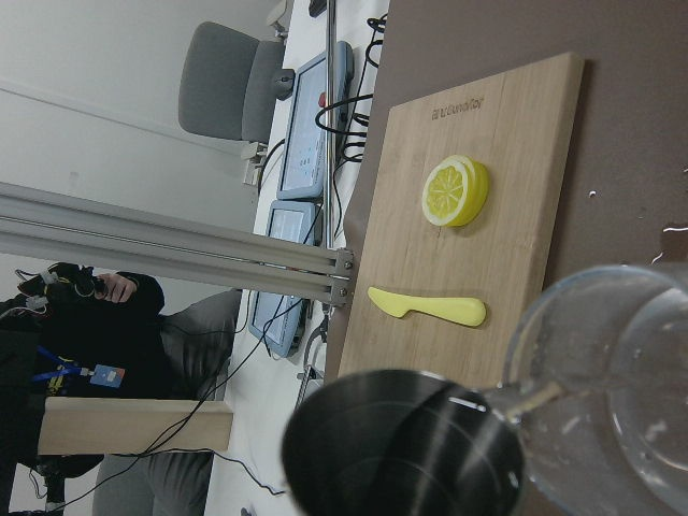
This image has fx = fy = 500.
The distance between the lens and point x=660, y=210 is 310 mm.
The distance from the camera to point x=36, y=23 is 2071 mm.
Along the camera's viewing axis, point x=344, y=126 is 860 mm out.
The camera depth at point x=411, y=343 is 476 mm.
Point x=74, y=157 lies at roughly 2173 mm from the camera.
